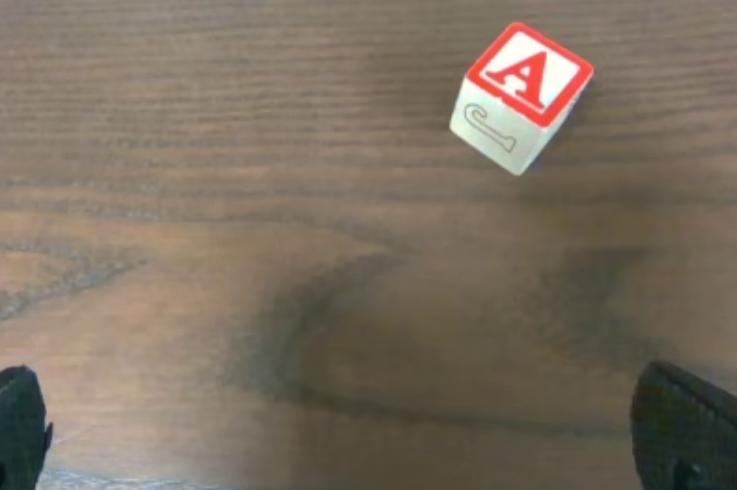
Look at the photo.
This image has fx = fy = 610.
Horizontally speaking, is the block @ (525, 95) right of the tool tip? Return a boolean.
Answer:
true
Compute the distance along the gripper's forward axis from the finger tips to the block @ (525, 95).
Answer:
4.0 in
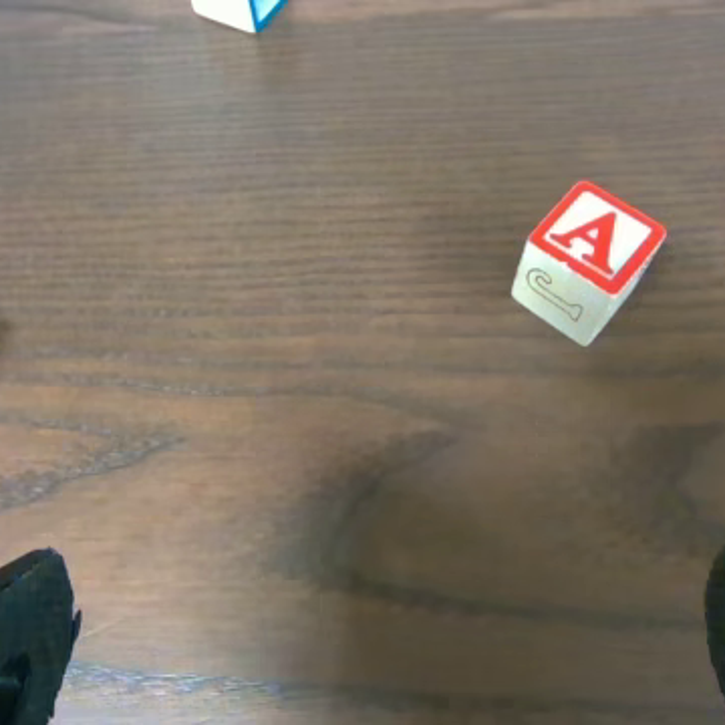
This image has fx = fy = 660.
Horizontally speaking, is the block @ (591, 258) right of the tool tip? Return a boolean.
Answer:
true
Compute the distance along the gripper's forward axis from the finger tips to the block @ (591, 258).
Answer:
4.1 in
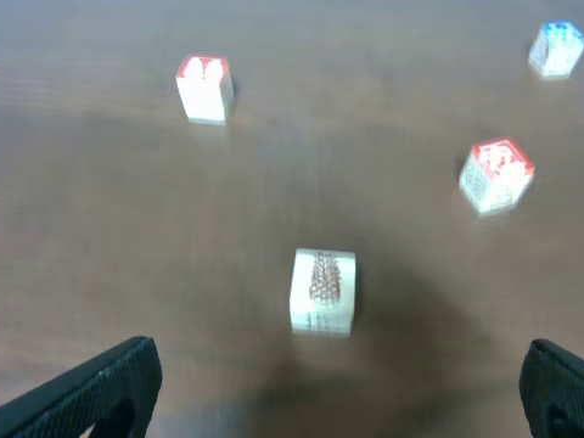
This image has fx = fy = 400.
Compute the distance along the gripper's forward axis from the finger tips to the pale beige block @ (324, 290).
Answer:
3.3 in
